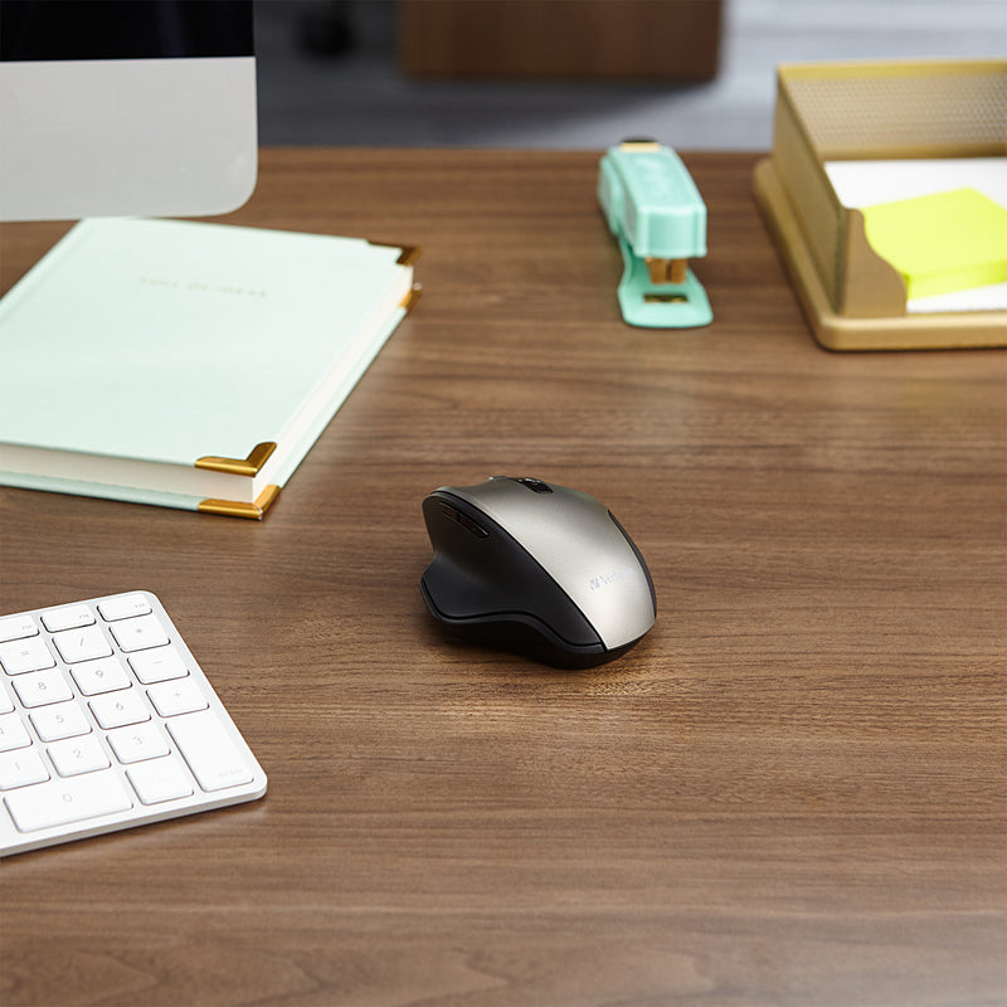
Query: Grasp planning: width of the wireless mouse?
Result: roughly 0.065 m
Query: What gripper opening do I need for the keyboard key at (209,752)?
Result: roughly 0.017 m
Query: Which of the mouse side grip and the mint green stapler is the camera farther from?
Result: the mint green stapler
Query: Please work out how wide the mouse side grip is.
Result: roughly 0.034 m
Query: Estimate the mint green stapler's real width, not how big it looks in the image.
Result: roughly 0.046 m
